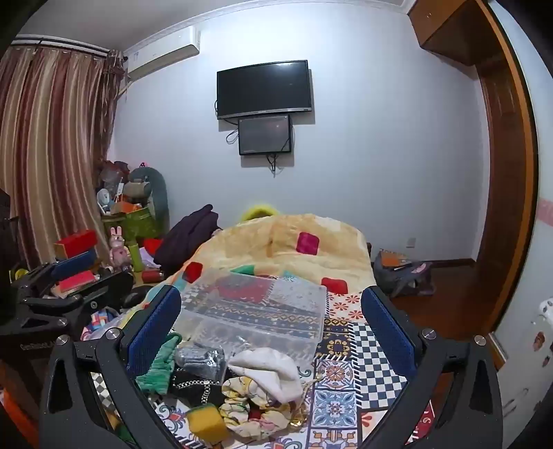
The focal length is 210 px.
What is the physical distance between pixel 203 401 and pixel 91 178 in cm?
214.5

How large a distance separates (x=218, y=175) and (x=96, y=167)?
1.361 meters

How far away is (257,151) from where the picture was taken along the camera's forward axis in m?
1.500

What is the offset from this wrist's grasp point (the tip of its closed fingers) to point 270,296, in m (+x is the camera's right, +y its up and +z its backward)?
(-0.001, -0.135, -0.398)

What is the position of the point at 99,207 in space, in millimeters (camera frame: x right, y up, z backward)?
(-1576, 202, -1501)

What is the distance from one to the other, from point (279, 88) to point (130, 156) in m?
1.606

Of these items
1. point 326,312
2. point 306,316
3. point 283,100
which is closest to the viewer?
point 306,316

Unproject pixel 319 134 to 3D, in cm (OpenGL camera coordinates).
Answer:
(36.9, 70.3, -145.5)

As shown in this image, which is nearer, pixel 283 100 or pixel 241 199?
pixel 283 100

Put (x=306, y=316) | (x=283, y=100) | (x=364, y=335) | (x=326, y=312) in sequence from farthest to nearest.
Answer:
(x=283, y=100), (x=326, y=312), (x=306, y=316), (x=364, y=335)

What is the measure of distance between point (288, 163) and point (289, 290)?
1.205 metres

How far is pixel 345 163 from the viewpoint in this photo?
148.4cm

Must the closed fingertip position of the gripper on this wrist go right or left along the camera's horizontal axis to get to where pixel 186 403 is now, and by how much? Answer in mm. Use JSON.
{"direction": "left", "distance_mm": 108}

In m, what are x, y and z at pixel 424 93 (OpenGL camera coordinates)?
(1.288, 1.129, -1.144)

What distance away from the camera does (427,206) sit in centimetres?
143.3

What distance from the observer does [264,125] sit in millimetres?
1434

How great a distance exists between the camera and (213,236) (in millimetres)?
990

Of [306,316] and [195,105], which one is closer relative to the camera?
[306,316]

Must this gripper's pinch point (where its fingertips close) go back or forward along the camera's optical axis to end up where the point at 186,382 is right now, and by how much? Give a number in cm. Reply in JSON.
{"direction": "forward", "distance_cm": 8.5}

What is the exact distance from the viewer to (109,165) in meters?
1.623

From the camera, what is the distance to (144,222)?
1.603 metres

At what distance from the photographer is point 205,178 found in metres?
1.722

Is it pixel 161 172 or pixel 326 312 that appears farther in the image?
pixel 161 172

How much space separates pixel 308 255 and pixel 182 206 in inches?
56.83

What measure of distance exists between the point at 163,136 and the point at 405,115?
2.097m

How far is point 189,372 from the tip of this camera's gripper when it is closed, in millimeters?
235

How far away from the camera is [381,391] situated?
0.223m
